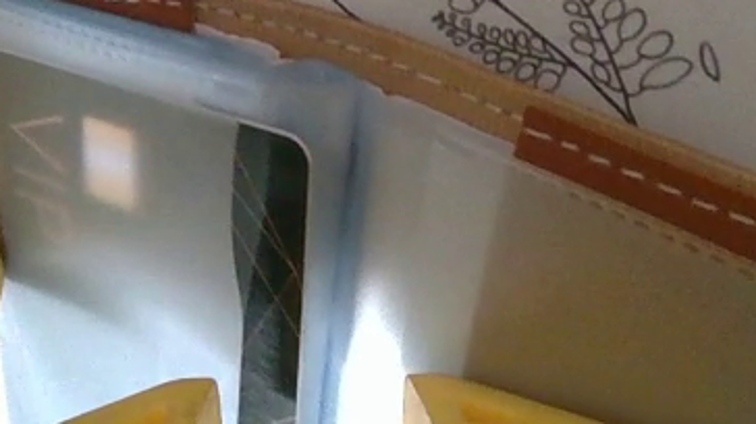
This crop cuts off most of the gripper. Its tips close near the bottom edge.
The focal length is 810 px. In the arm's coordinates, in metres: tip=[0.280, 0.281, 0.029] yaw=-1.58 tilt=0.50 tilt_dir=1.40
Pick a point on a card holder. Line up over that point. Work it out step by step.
Card holder: pixel (520, 244)
Going straight down, the gripper lands at: (331, 387)
Offset right in the picture ≈ 0.021 m
Offset up in the picture ≈ 0.024 m
Picture right, in the arm's axes = (cos(yaw), sin(yaw)) = (cos(-1.58), sin(-1.58)) = (-0.009, -1.000)
Picture up, in the arm's axes = (-sin(yaw), cos(yaw)) = (1.000, -0.009)
Move = offset right × picture right + offset up × picture up = 0.021 × (-0.009, -1.000) + 0.024 × (1.000, -0.009) = (0.024, -0.021) m
New position = tip + move = (0.280, 0.281) + (0.024, -0.021) = (0.304, 0.260) m
Length of the move = √(0.024² + (-0.021)²) = 0.032 m
Already lined up (within 0.02 m)? 0.032 ≥ 0.02, so no
